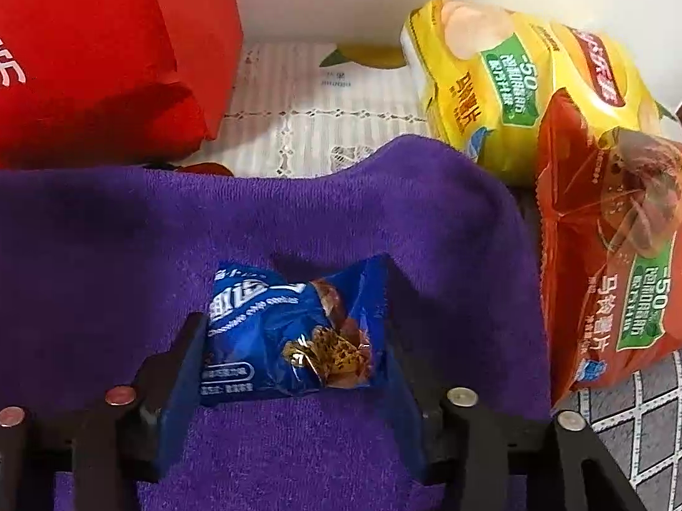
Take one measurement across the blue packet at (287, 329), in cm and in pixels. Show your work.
Actual span ≈ 5.1 cm
Edge pixels: (207, 333), (383, 326)
Apparent span = √((383 - 207)² + (333 - 326)²) = 176 px
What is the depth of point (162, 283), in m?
0.153
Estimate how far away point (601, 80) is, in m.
0.142
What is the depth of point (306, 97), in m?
0.210
